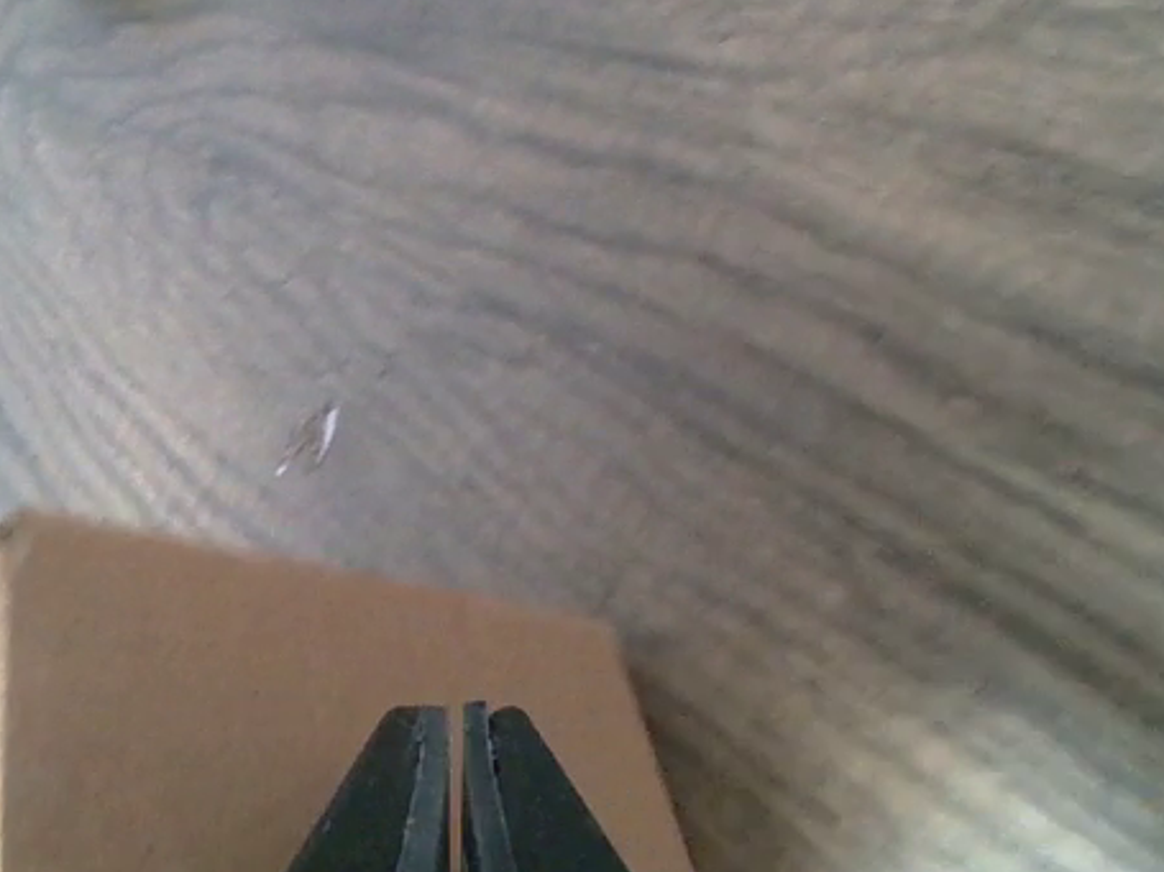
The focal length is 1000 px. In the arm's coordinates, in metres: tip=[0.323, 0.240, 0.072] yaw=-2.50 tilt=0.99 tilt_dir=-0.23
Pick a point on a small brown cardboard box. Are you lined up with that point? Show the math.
Small brown cardboard box: at (47, 788)
Going straight down, the gripper lands at: (764, 735)
Gap right in the image ≈ -0.018 m
Gap up in the image ≈ -0.001 m
Image right, in the arm's axes = (cos(yaw), sin(yaw)) = (cos(-2.50), sin(-2.50)) = (-0.801, -0.598)
Image up, in the arm's axes = (-sin(yaw), cos(yaw)) = (0.598, -0.801)
Move = gap right × image right + gap up × image up = -0.018 × (-0.801, -0.598) + (-0.001) × (0.598, -0.801) = (0.014, 0.012) m
New position = tip + move = (0.323, 0.240) + (0.014, 0.012) = (0.337, 0.252) m
Length of the move = √(0.014² + 0.012²) = 0.018 m
Lined up (within 0.02 m)? 0.018 < 0.02, so yes
